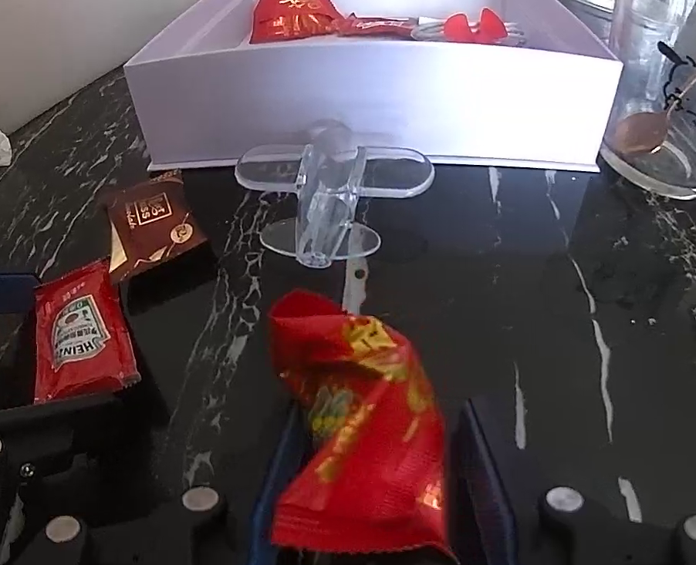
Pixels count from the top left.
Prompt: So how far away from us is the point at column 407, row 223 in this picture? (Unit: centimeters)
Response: 19

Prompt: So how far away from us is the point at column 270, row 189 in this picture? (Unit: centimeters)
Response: 17

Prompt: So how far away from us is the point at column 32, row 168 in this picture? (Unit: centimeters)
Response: 24

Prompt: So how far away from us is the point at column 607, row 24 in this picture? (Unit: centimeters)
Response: 24

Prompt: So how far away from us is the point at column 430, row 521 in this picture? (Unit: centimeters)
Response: 8

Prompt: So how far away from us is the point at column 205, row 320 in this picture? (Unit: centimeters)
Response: 16

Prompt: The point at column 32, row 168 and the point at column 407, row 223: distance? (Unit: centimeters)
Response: 24

